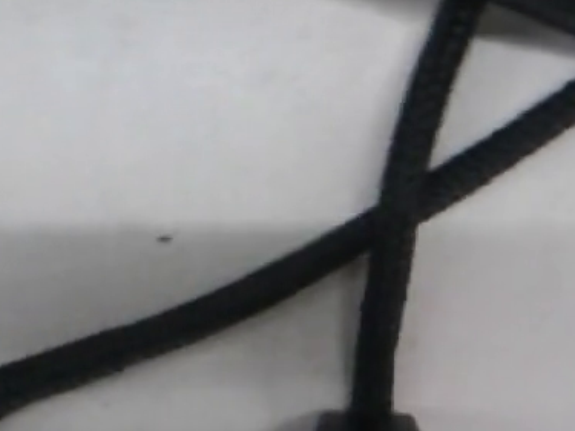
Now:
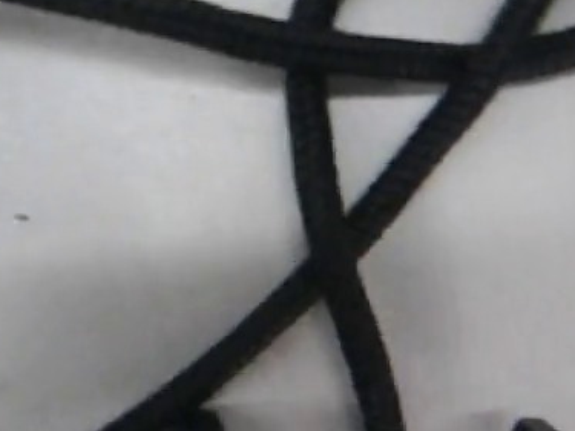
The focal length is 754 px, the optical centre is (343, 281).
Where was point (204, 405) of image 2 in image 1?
moved
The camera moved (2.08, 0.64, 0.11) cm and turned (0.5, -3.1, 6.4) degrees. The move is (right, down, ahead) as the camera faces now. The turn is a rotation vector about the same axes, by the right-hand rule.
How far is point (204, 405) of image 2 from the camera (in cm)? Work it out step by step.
Same point in image 1: it moved, so can't triangulate
Estimated depth: about 12.2 cm
